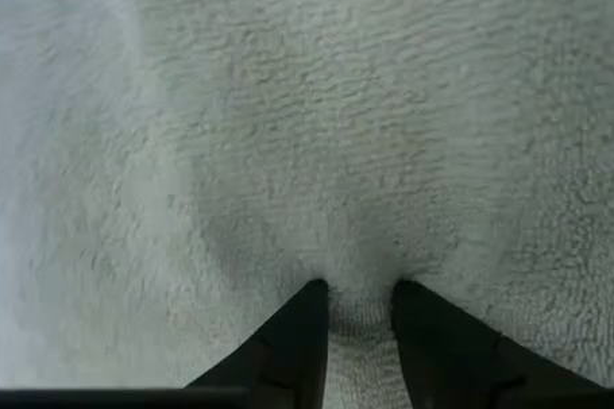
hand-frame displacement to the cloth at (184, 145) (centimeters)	left 4, up 4, forward 0
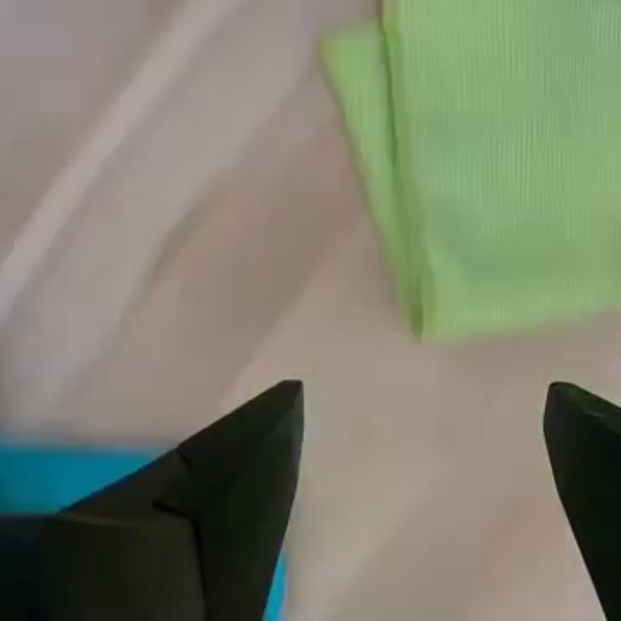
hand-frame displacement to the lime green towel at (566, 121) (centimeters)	right 7, up 5, forward 14
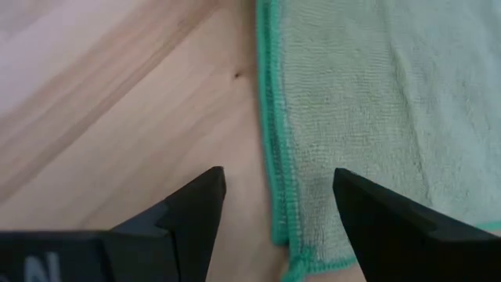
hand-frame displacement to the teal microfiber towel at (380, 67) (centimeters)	right 6, up 4, forward 4
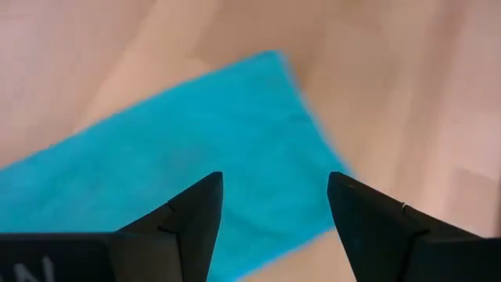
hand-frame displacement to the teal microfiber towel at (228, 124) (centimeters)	left 3, up 0, forward 9
